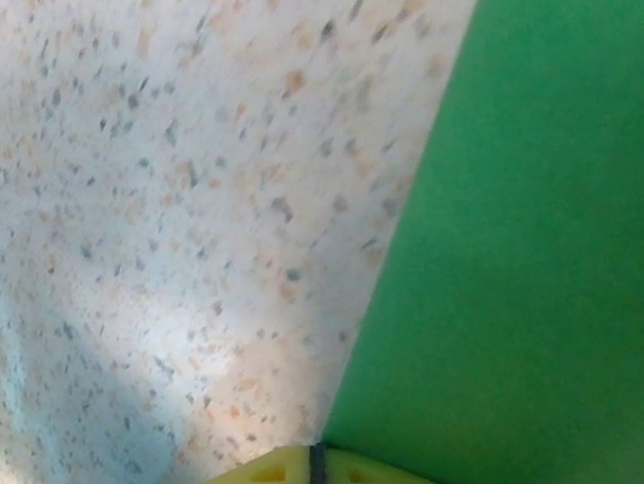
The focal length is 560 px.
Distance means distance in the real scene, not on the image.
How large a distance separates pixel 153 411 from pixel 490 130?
0.319 feet

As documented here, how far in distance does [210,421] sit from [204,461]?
0.011m

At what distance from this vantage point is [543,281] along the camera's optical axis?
6.3 cm

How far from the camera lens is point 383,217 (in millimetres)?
78

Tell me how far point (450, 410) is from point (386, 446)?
14 millimetres

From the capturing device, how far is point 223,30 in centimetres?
9.0

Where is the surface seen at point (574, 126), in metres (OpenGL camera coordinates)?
(0.026, 0.012, -0.059)

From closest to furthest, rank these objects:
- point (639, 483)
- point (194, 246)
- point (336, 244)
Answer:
point (639, 483), point (336, 244), point (194, 246)

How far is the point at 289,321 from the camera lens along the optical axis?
9.3 centimetres

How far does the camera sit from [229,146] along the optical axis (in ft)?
0.309

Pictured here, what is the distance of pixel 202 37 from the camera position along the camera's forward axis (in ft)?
0.307

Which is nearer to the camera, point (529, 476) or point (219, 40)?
point (529, 476)

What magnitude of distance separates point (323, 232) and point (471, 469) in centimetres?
3.9

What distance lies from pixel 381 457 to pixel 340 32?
0.201ft

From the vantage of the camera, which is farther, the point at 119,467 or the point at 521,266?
the point at 119,467

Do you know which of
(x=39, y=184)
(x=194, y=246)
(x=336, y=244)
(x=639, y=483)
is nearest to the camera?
(x=639, y=483)

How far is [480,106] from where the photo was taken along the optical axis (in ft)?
0.213

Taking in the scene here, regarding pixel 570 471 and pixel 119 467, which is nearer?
pixel 570 471

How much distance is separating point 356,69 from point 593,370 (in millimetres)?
48

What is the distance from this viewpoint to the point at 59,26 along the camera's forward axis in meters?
0.119

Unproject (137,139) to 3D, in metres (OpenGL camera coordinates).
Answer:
(-0.036, 0.020, -0.109)

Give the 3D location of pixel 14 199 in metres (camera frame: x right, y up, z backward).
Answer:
(-0.082, 0.011, -0.147)

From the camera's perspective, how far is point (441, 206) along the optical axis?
7.0 cm
